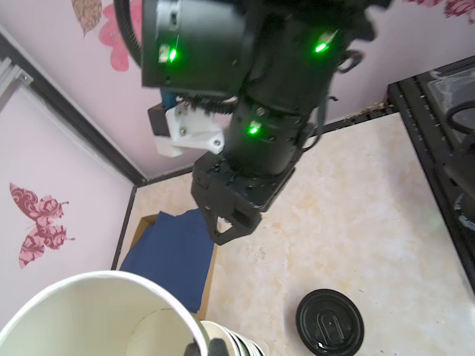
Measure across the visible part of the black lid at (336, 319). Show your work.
True size: about 8.8 cm
Edge pixels: (303, 342), (356, 307)
Apparent size = sqrt((356 - 303)^2 + (342 - 307)^2) = 64 px
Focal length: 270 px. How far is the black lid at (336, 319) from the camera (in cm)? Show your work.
Depth = focal length * true size / apparent size = 270 * 8.8 / 64 = 37.1 cm
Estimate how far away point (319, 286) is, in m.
0.462
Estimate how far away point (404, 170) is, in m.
0.489
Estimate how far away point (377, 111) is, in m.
0.602
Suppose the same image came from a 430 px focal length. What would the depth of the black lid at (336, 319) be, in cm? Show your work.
Depth = focal length * true size / apparent size = 430 * 8.8 / 64 = 59.1 cm
